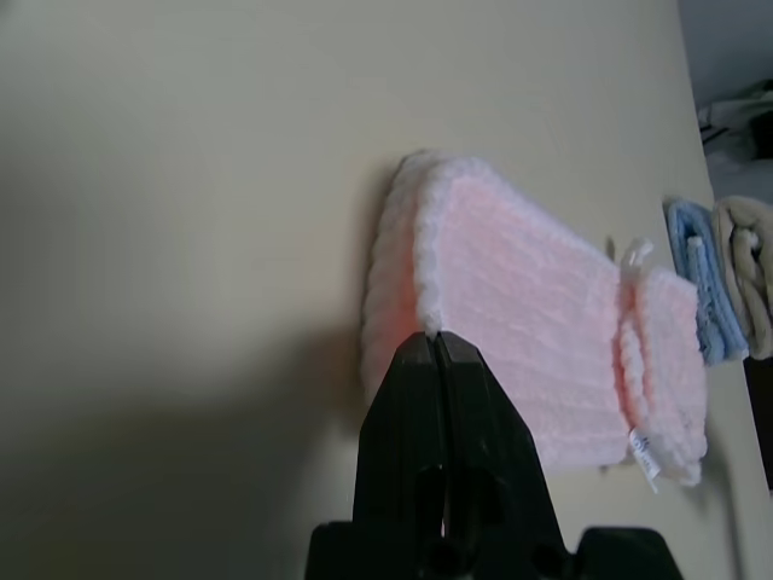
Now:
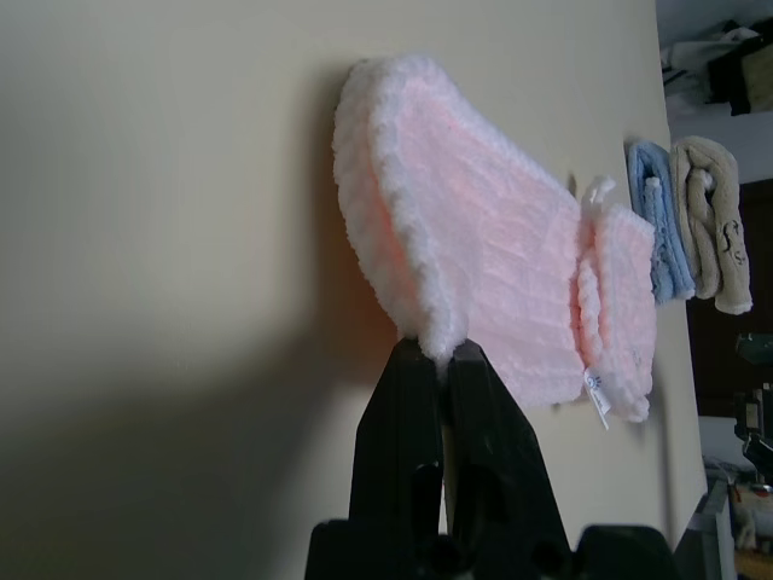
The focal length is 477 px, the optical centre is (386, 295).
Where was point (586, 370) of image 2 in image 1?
[632, 431]
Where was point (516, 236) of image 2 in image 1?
[555, 299]
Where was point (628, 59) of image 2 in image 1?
[662, 125]
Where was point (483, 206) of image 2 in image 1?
[523, 273]
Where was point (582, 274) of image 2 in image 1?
[624, 336]
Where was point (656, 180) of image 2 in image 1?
[698, 239]
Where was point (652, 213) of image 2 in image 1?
[697, 272]
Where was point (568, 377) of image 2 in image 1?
[611, 440]
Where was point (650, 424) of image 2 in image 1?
[713, 494]
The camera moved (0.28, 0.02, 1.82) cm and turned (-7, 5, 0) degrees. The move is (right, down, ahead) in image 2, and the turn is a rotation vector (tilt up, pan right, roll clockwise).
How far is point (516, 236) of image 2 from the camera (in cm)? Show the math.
Match in image 1: (555, 299)
Lens distortion: small
Corrected for the turn = (555, 299) rotated by (7, -5, 0) degrees = (510, 241)
Parallax in x = 510 - 516 = -6 px, too small to triangulate
Depth by eye: about 18.6 cm
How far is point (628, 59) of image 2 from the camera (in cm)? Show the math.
Match in image 1: (662, 125)
Lens distortion: small
Corrected for the turn = (662, 125) rotated by (7, -5, 0) degrees = (621, 66)
Parallax in x = 621 - 628 = -7 px, too small to triangulate
Depth by eye: about 55.4 cm
